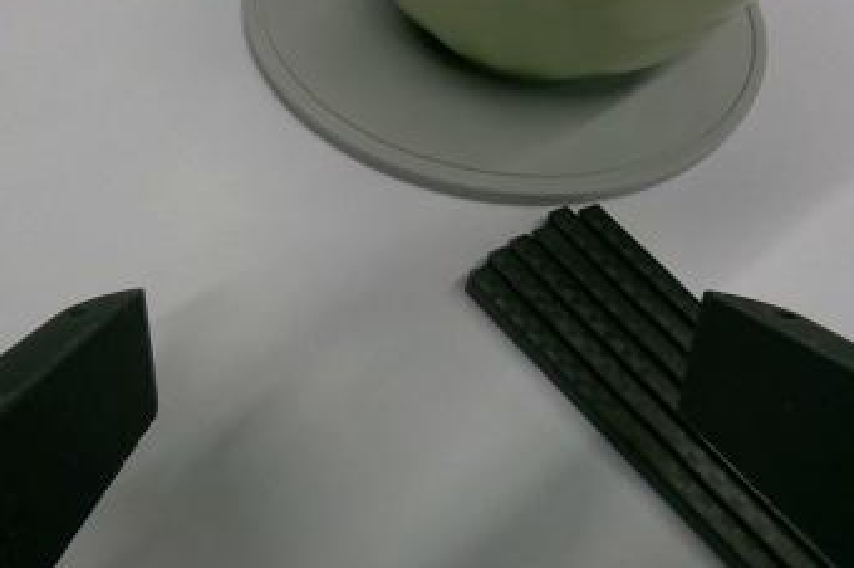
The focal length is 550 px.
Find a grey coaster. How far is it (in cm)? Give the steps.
Position in the image: (486, 136)
Edge pixels: (262, 69), (744, 114)
Size in the image = √((744 − 262)² + (114 − 69)²) = 484 px
True size ≈ 13.3 cm
Distance from the camera = focal length × true size / size in the image = 550 × 13.3 / 484 = 15.1 cm
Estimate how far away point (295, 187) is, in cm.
13.9
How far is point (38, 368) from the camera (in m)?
0.061
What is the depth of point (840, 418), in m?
0.062
